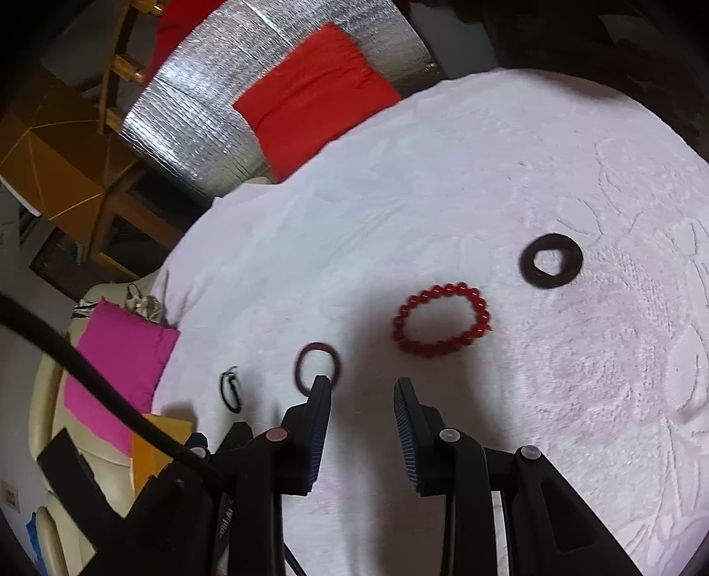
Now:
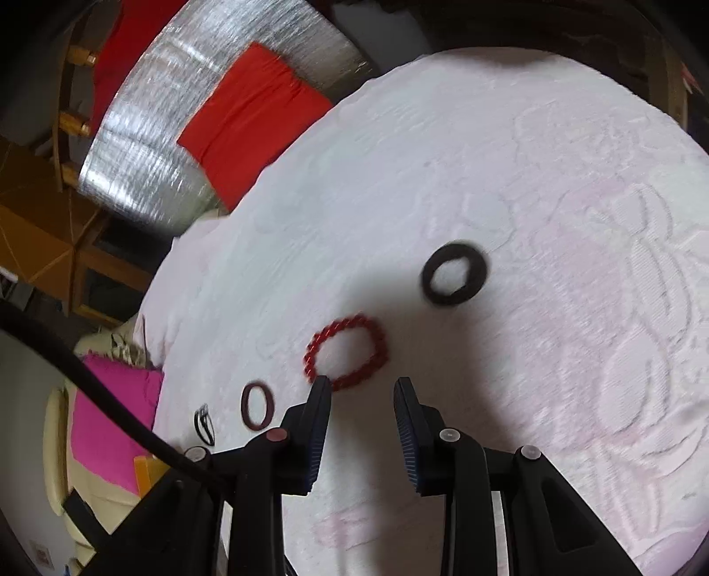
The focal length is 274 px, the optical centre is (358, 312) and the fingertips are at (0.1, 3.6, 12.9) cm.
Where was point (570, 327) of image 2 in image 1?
[644, 319]
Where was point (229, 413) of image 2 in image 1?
[272, 376]
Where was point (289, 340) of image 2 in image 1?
[369, 304]
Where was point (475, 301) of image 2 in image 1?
[570, 287]
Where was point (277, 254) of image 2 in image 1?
[351, 221]
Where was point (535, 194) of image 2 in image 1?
[617, 209]
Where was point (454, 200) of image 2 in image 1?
[549, 200]
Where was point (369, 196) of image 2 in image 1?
[462, 182]
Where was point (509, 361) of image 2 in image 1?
[600, 341]
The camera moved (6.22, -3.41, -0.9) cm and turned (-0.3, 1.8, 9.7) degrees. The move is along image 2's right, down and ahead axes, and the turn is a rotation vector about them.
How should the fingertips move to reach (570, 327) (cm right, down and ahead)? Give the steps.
Same point in image 1: (644, 319)
Lens distortion: too large to triangulate
Estimated depth: about 11.3 cm
Right of the camera: about 11.2 cm
Down from the camera: about 0.8 cm
Offset = (right, down, depth) - fingertips = (11.2, 0.8, 11.3) - (0.1, 3.6, 12.9) = (11.1, -2.8, -1.6) cm
Would the fingertips close on that exact spot? no
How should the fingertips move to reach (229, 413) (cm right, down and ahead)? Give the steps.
Same point in image 1: (272, 376)
Lens distortion: too large to triangulate
Estimated depth: about 27.3 cm
Right of the camera: about -14.8 cm
Down from the camera: about 11.6 cm
Offset = (right, down, depth) - fingertips = (-14.8, 11.6, 27.3) - (0.1, 3.6, 12.9) = (-14.9, 8.0, 14.4) cm
Would the fingertips close on that exact spot? no
